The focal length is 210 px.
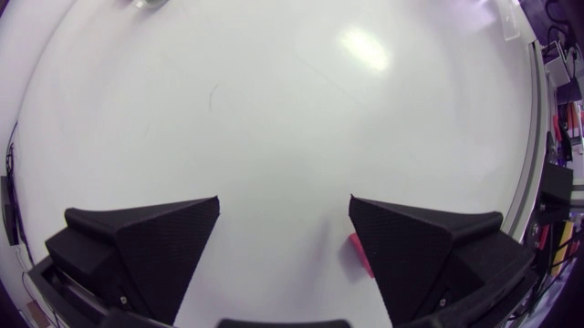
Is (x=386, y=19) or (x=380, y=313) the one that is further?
(x=386, y=19)

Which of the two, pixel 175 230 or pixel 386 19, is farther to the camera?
pixel 386 19

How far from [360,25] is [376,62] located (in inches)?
1.53

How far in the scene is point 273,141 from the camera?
0.140 m

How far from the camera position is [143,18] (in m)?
0.159

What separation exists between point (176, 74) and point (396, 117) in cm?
17.9

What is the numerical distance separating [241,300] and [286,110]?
5.97 inches

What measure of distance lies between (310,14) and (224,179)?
0.151 m

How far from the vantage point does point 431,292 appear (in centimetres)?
3.8

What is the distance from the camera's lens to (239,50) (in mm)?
148

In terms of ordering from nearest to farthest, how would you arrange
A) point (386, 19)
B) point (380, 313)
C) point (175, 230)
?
point (175, 230)
point (380, 313)
point (386, 19)

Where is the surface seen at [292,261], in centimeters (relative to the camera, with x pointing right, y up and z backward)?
(0.6, -8.1, -13.2)

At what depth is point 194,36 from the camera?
0.151 metres

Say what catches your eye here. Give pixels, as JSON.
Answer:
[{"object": "red brick", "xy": [360, 253]}]

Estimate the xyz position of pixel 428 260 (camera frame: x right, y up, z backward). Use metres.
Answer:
(0.043, -0.033, -0.044)

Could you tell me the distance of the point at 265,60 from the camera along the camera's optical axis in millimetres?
146

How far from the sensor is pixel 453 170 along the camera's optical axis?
13.2 centimetres

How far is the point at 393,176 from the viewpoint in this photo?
13.4 cm
